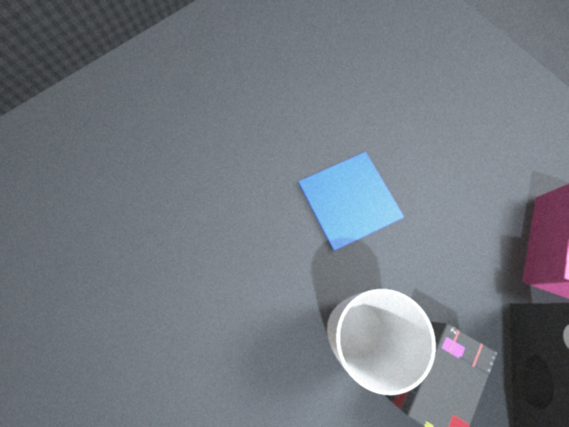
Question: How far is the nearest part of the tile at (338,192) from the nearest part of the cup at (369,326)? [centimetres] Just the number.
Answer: 4.8

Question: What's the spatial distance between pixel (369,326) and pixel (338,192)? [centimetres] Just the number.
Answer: 13.1

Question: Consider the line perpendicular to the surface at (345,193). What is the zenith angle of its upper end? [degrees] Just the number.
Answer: 0

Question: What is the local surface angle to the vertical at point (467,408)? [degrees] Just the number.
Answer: 90

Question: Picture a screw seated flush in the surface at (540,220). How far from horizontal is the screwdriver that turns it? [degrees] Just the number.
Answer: 0

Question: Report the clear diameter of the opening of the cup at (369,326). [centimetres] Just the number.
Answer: 6.0

